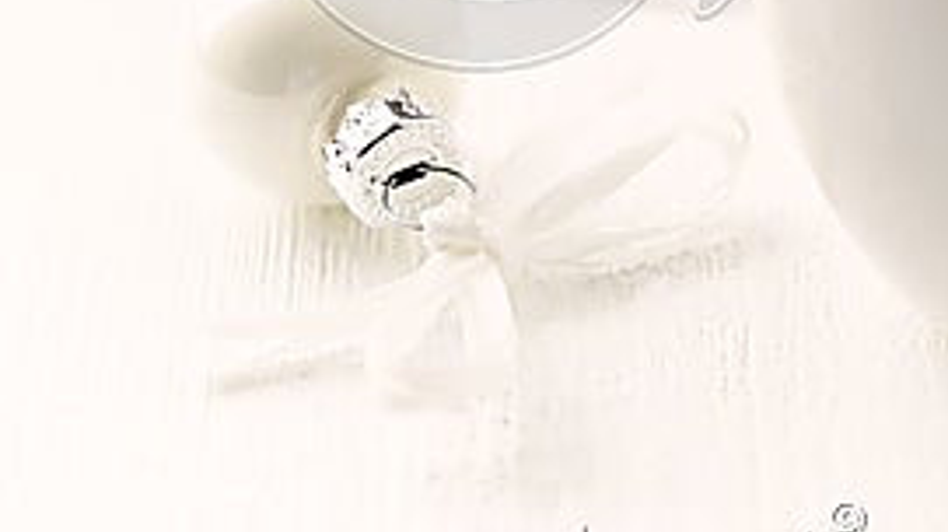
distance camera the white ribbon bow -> Estimated at 40.3 centimetres.
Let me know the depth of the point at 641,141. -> 40.7 centimetres from the camera.
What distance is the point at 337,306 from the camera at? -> Looks like 39.8 centimetres.
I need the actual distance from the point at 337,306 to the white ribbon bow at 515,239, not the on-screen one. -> Roughly 1.6 centimetres in a straight line.
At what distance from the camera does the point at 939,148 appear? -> The point at 939,148 sits about 37.1 centimetres away.
